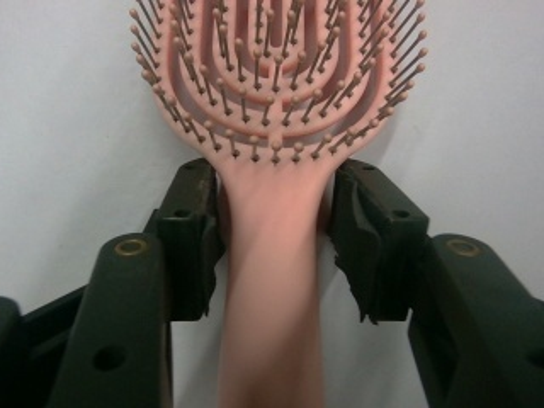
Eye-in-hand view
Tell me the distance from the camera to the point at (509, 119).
Approximately 11.6 cm
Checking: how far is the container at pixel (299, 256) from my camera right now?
I'd need a view that shows the container, and this one doesn't.
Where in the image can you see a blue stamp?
There isn't a blue stamp in this view.
